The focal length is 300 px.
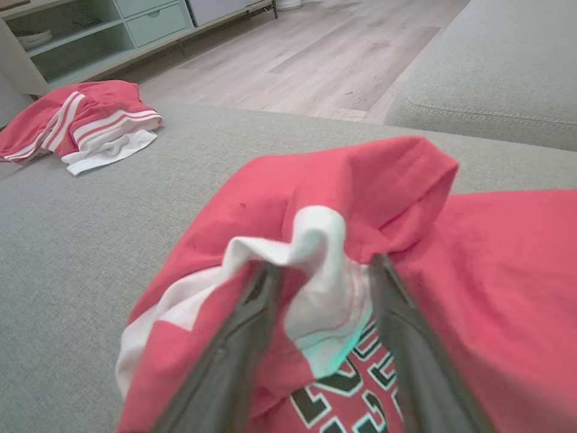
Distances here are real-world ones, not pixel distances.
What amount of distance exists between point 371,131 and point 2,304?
0.350m

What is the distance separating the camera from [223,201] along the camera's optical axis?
0.131 meters

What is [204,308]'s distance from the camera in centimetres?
9.7

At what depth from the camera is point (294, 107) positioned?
4.300 feet

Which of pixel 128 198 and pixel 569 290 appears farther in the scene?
pixel 128 198

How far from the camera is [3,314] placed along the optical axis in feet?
0.736

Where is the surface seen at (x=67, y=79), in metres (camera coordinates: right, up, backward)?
(-1.144, 0.712, -1.682)

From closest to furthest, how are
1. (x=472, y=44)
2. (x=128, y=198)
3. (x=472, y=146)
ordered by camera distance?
1. (x=472, y=146)
2. (x=128, y=198)
3. (x=472, y=44)

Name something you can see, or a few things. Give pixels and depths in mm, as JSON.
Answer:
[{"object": "crumpled red jersey garment", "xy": [538, 270], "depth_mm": 95}]

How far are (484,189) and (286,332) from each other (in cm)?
19.4

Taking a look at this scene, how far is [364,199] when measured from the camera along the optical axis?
113 mm

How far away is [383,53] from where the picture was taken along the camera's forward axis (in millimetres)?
1637

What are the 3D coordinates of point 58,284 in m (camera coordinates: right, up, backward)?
(-0.169, -0.051, -0.229)

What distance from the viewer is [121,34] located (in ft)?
6.042

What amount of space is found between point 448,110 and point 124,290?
1.441ft

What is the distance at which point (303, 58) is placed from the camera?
71.12 inches

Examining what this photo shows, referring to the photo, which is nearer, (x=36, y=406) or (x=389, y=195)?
(x=389, y=195)

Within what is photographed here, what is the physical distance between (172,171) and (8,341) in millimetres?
183
